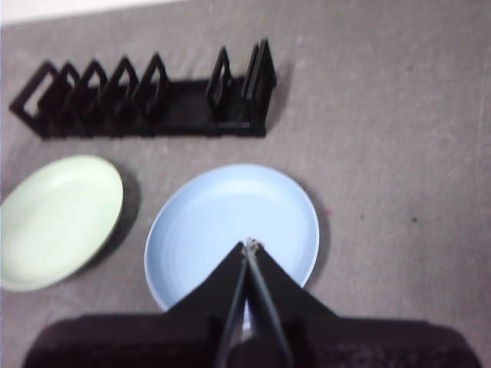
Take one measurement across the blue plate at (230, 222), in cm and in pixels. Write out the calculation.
Actual size ≈ 20.0 cm
Edge pixels: (145, 247), (317, 216)
Size in pixels = √((317 - 145)² + (247 - 216)²) = 175 px
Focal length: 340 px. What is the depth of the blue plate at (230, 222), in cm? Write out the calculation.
Distance from the camera = focal length × actual size / size in pixels = 340 × 20.0 / 175 = 38.9 cm
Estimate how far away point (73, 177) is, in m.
0.519
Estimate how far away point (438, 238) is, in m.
0.354
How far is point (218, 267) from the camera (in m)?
0.106
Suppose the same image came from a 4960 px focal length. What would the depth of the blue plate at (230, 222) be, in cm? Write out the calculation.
Distance from the camera = focal length × actual size / size in pixels = 4960 × 20.0 / 175 = 566.9 cm
